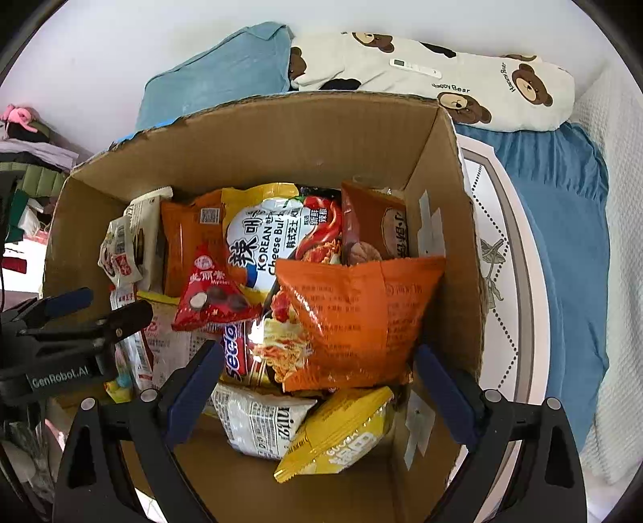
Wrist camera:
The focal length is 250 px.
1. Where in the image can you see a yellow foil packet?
(338, 435)
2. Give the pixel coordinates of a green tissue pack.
not found
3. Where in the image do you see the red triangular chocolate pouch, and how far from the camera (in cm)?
(213, 294), 13.8 cm
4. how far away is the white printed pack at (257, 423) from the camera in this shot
approximately 14.0 cm
